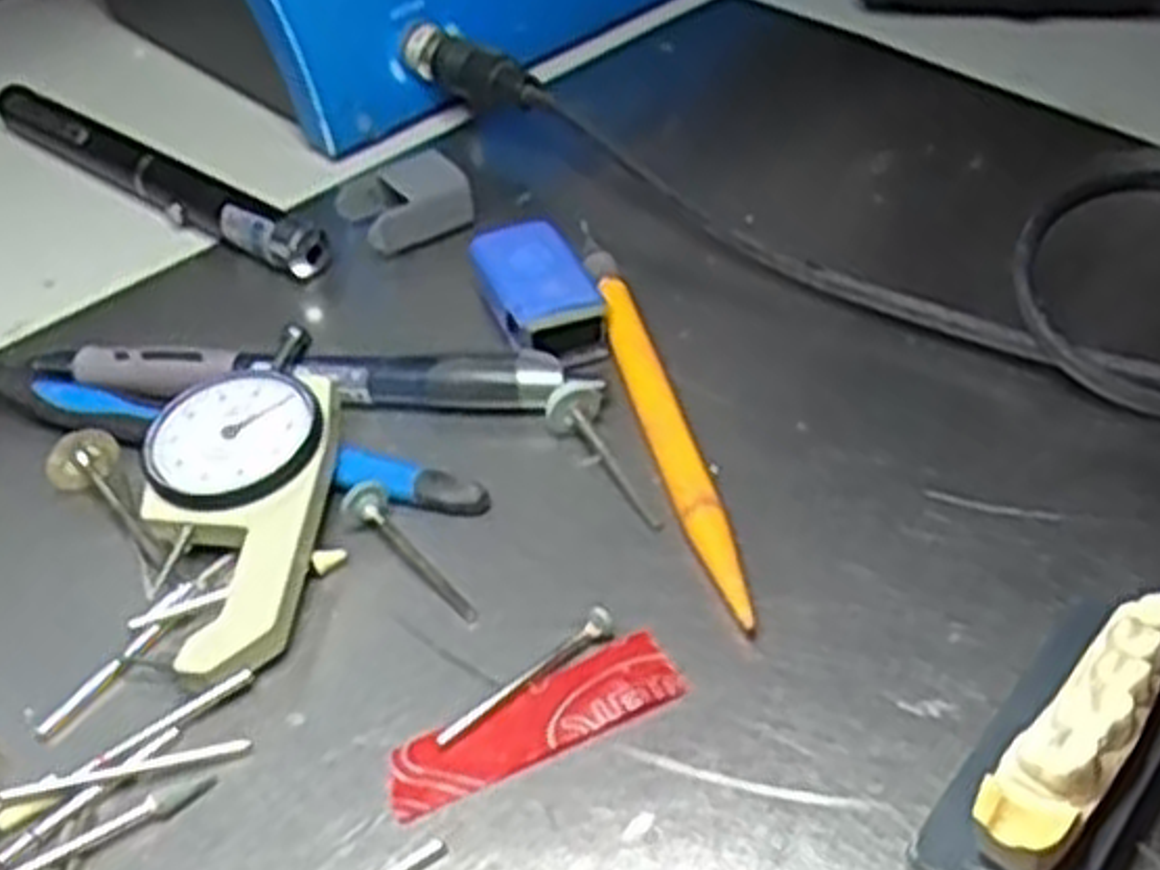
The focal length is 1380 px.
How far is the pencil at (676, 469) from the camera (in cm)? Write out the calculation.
Opposite edges: (596, 254), (752, 638)
Actual span parallel to the image plane ≈ 8.8 cm
Apparent span = √((752 - 596)² + (638 - 254)²) = 414 px
Depth = focal length · actual span / apparent span = 1380 · 8.8 / 414 = 29.3 cm
